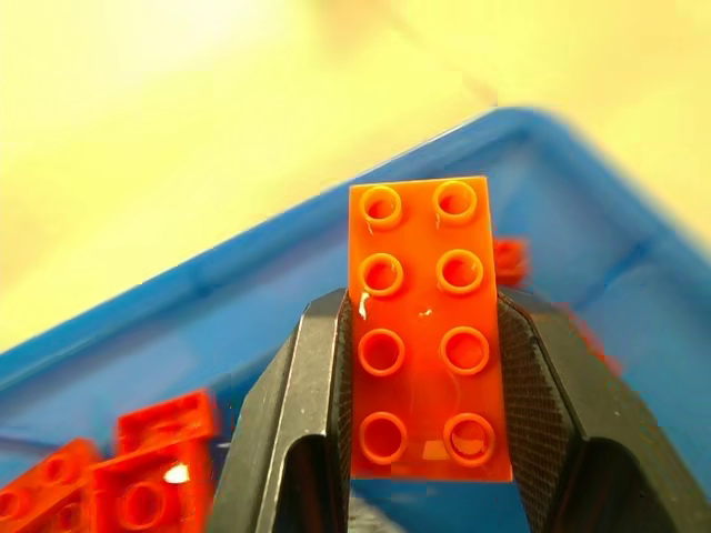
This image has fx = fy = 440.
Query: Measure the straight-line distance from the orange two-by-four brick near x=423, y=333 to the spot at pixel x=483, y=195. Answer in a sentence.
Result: That's roughly 3 centimeters.
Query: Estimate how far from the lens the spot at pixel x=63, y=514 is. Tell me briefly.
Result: Looks like 13 centimeters.
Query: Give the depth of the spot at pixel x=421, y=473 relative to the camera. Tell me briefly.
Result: Maybe 8 centimeters.
